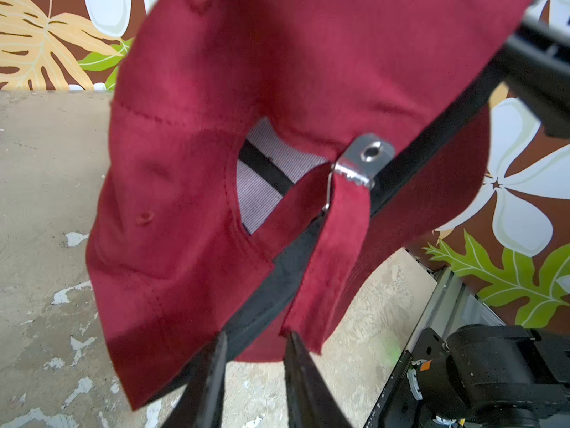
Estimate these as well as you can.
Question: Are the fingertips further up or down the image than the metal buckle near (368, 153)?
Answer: down

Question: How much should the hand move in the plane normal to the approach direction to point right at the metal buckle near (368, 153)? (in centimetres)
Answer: right 4.2 / up 6.5

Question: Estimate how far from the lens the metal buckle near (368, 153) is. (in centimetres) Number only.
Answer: 9.1

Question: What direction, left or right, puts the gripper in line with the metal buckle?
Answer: right

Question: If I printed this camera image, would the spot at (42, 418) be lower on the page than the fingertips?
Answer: yes

